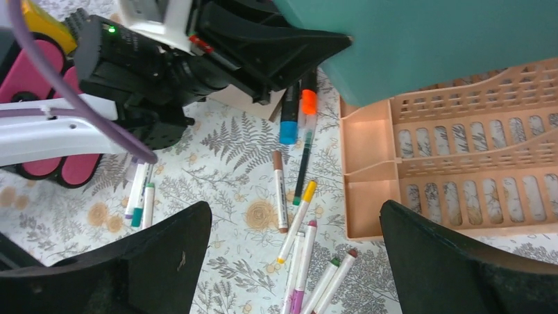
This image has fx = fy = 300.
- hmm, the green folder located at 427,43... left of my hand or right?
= right
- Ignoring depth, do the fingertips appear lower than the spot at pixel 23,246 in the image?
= no
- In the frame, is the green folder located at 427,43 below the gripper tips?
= no
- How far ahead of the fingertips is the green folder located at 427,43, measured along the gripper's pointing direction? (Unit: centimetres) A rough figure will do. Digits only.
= 17
